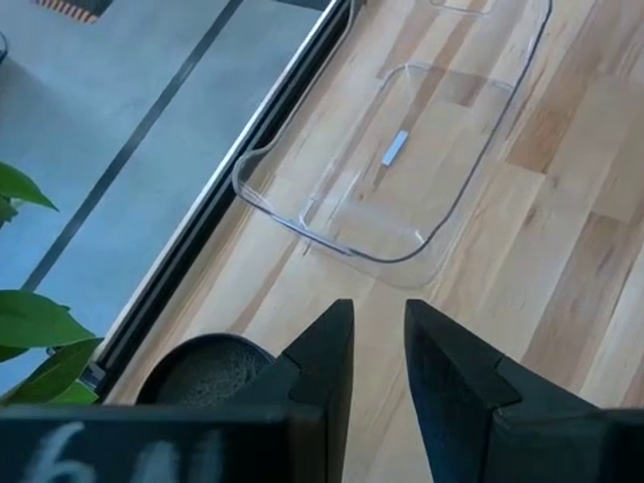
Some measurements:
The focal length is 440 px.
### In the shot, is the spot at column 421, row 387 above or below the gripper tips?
The spot at column 421, row 387 appears below the gripper tips in the shot.

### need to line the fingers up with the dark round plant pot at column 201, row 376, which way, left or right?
left

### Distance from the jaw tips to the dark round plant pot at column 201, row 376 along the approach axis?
About 0.163 metres along the axis.

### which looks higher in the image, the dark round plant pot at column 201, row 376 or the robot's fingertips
In the image, the robot's fingertips appear higher than the dark round plant pot at column 201, row 376.

